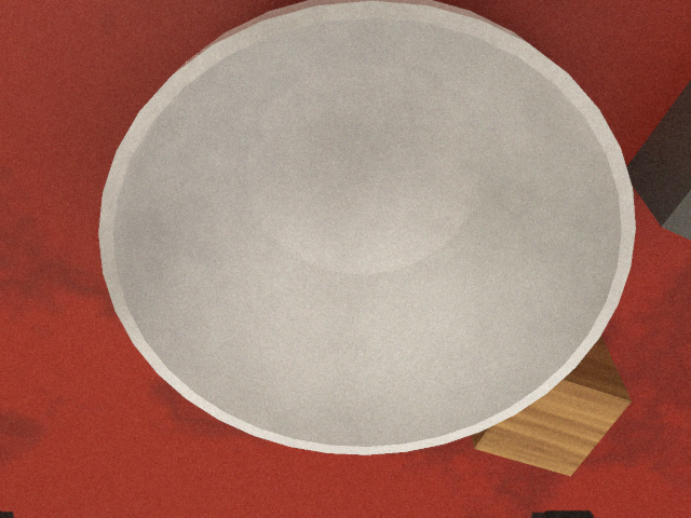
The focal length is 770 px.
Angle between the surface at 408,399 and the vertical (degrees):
17
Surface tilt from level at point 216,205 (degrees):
46
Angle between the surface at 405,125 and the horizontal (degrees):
0
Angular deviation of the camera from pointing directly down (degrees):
33
